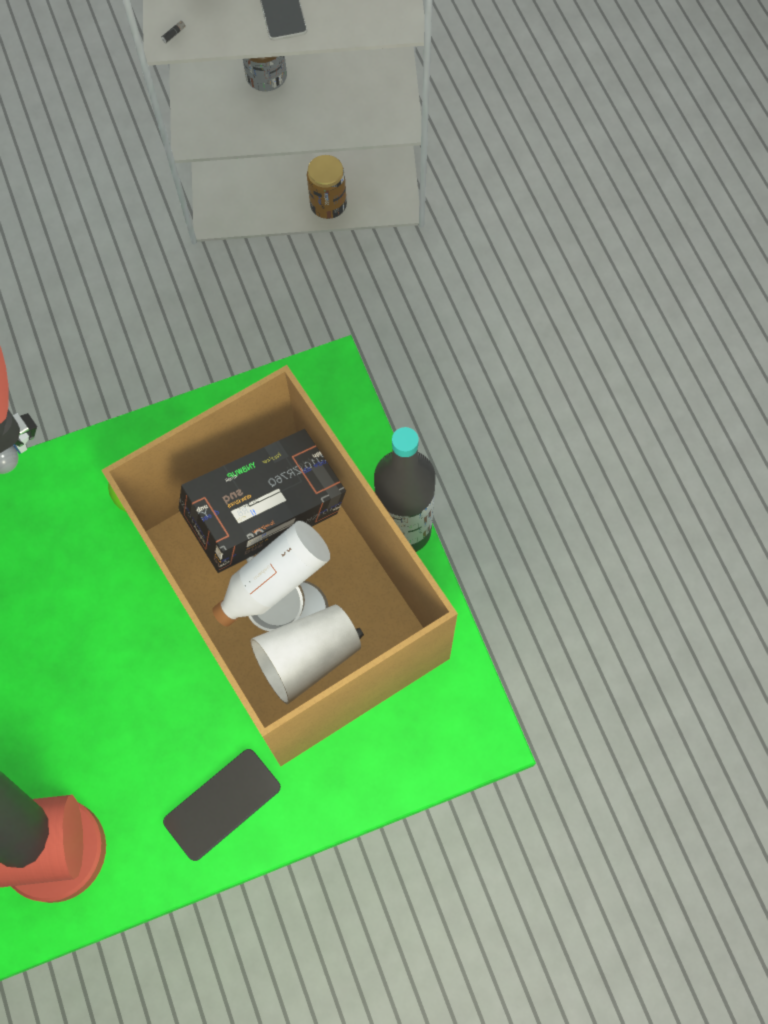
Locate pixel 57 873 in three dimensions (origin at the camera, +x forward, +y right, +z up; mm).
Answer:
(1354, -367, -407)

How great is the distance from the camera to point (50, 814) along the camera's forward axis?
4.458 ft

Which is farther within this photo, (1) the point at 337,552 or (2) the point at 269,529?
(1) the point at 337,552

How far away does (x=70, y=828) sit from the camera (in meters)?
1.381

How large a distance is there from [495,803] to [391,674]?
3.120 ft

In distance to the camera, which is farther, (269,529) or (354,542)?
(354,542)

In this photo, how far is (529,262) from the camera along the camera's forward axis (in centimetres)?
272.5

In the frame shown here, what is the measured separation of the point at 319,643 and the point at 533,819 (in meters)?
1.037

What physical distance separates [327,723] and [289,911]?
0.911 meters

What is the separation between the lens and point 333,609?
1457 mm

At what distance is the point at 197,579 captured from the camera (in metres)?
1.624

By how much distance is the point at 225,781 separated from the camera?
1.524 meters

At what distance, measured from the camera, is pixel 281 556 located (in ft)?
4.580

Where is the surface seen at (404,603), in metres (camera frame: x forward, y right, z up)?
(1.609, 0.027, -0.122)

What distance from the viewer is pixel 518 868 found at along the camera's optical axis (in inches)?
89.15

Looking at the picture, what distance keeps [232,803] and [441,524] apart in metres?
1.094
